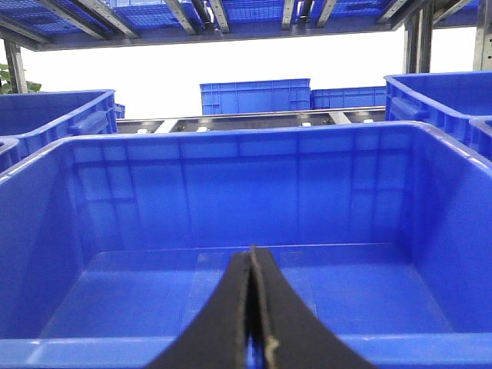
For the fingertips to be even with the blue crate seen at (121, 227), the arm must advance thirty-four centimetres.
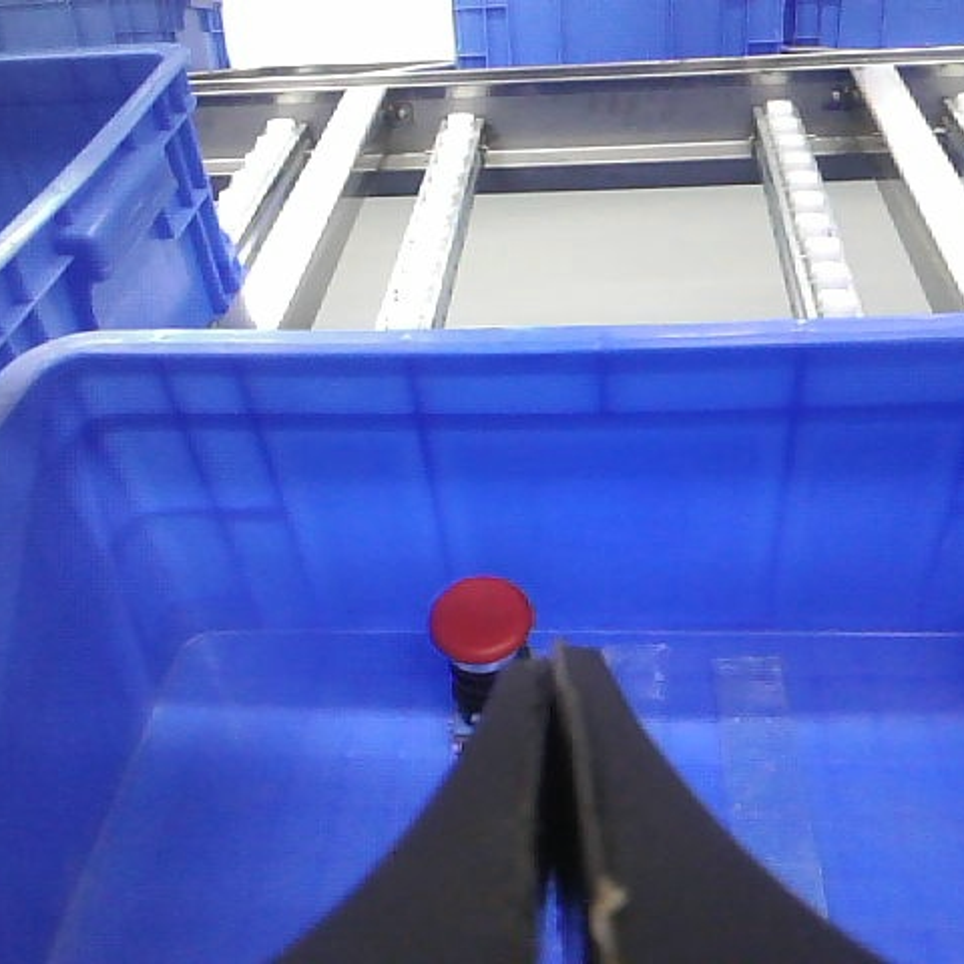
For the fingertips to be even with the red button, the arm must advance twenty-three centimetres.
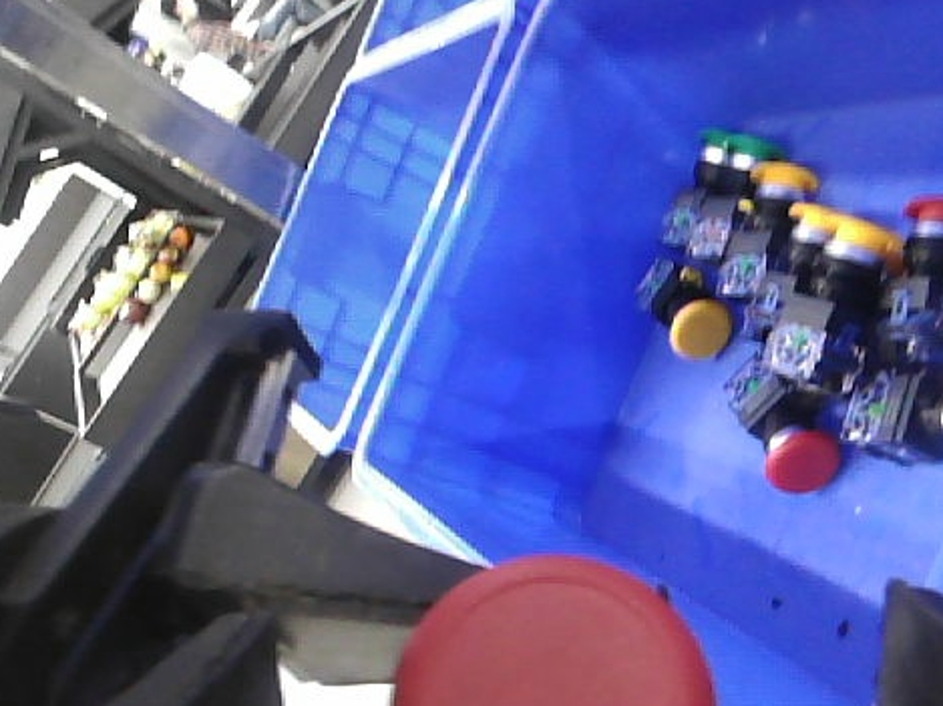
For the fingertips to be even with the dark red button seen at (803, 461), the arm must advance thirty-five centimetres.
